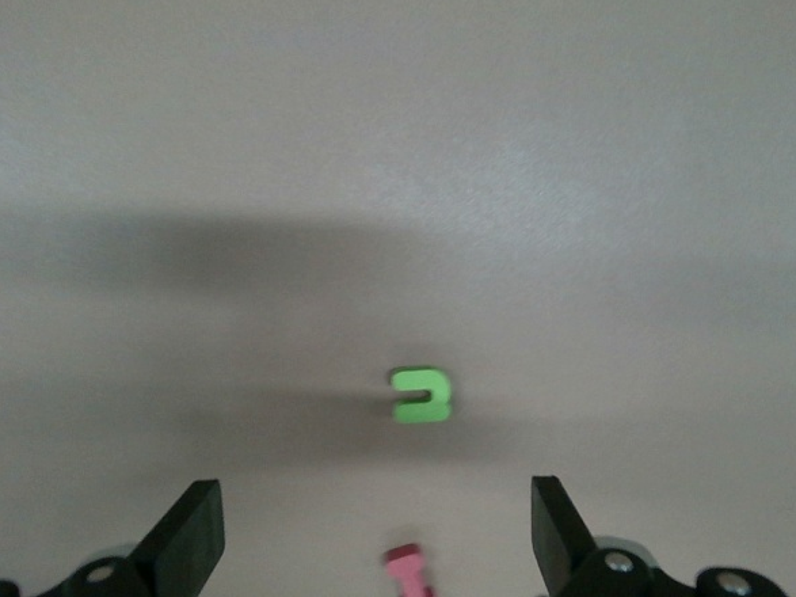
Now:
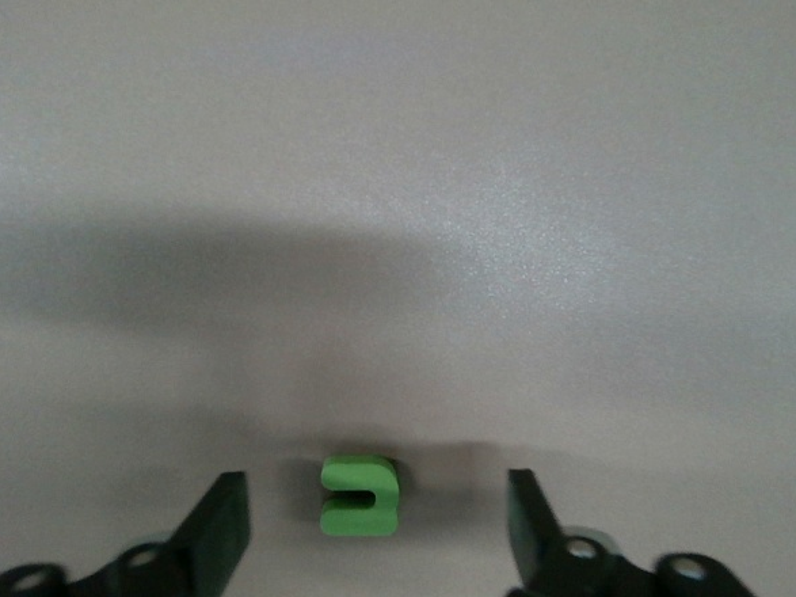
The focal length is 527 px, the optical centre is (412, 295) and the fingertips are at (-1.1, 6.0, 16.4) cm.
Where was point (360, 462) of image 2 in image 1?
[418, 371]
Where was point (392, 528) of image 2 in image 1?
[446, 414]
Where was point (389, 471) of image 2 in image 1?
[442, 376]
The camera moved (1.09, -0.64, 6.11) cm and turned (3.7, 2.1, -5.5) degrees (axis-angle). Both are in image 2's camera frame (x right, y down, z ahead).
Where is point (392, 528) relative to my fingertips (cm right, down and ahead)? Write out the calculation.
Match in image 1: (446, 414)
Lens distortion: small
Without the rotation = (446, 414) rotated by (-3.7, -2.1, 5.5) degrees = (414, 452)
Disparity in y = 452 - 528 = -76 px
Pixels from centre = 452 - 295 = 157 px
Depth = (focal length × move down - pixels from centre × move ahead) / disparity = (527 × (-0.64) - 157 × 6.11) / (-76) = (-337.28 - 959.27) / (-76) = -1296.55 / (-76) = 17.1 cm
Right of the camera = (x - centre x) × depth / focal length = (392 - 412) × 17.1 / 527 = -0.6 cm
Down from the camera = (y - centre y) × depth / focal length = (528 - 295) × 17.1 / 527 = 7.6 cm
Offset = (right, down, depth) - fingertips = (-0.6, 7.6, 17.1) - (-1.1, 6.0, 16.4) = (0.5, 1.6, 0.7) cm
If I closed now, would that point be between the fingertips? maybe
